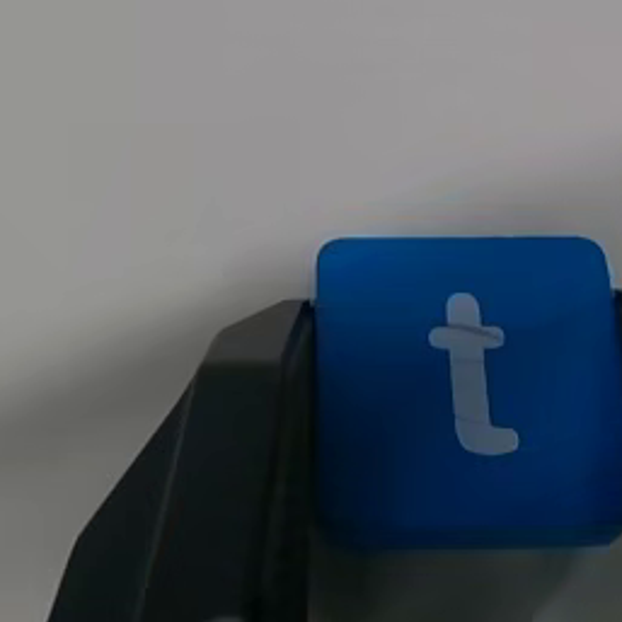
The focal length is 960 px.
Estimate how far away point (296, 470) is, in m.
0.07
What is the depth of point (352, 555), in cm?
10.0
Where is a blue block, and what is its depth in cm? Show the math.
Location: (465, 386)
Opposite edges: (474, 240), (480, 545)
Size in pixels = √((480 − 474)² + (545 − 240)²) = 305 px
True size ≈ 3.0 cm
Depth = focal length × true size / size in pixels = 960 × 3.0 / 305 = 9.4 cm
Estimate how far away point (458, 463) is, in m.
0.09
